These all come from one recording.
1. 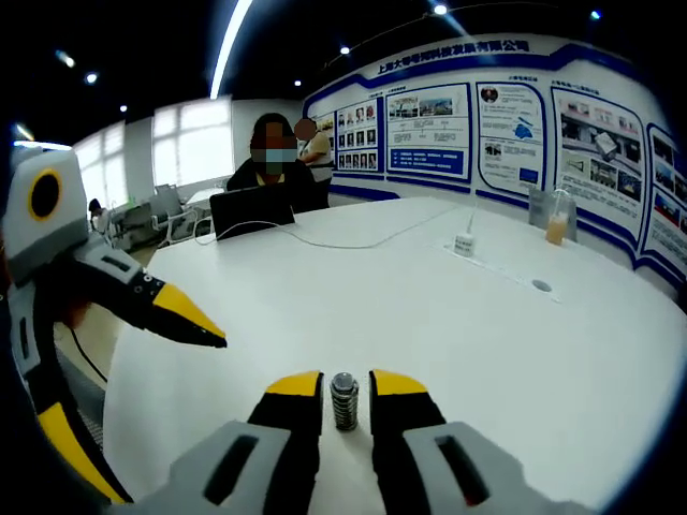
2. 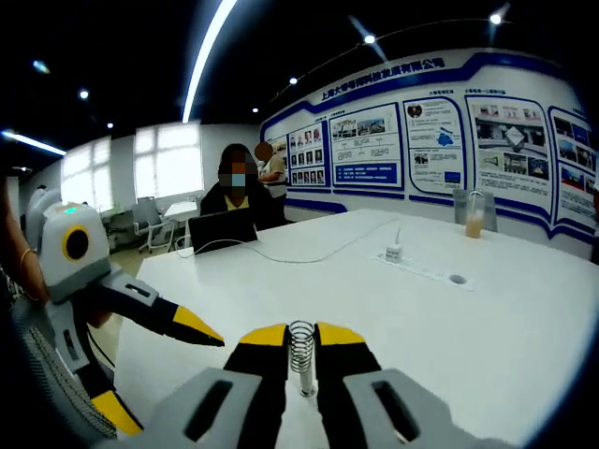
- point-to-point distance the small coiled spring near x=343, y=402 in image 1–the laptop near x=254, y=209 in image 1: 0.54 metres.
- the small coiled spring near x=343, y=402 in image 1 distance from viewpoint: 0.11 metres.
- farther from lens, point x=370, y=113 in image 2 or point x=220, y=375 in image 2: Point x=370, y=113 in image 2.
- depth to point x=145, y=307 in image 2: 0.11 metres.
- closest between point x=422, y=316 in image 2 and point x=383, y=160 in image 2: Point x=422, y=316 in image 2.
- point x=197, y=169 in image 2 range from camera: 3.95 metres.
